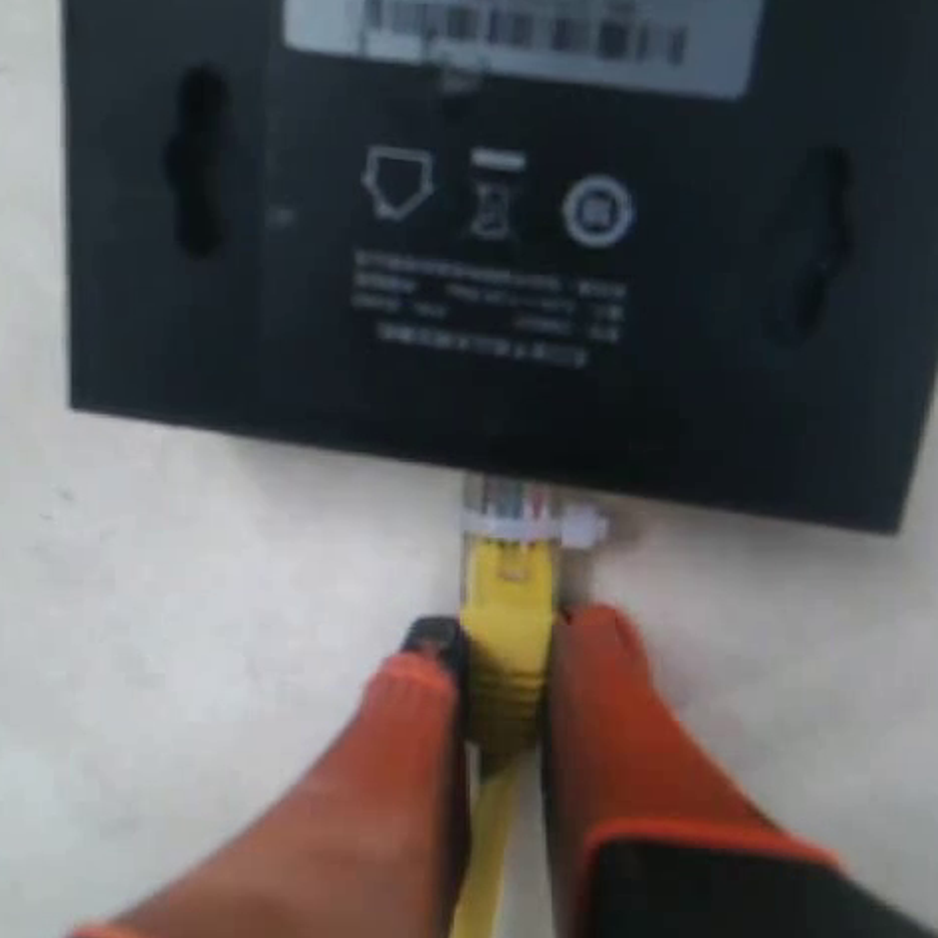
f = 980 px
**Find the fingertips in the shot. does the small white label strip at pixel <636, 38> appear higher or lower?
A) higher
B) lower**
A)

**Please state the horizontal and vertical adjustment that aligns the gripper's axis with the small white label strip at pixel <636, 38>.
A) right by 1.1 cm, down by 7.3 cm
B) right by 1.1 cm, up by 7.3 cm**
B)

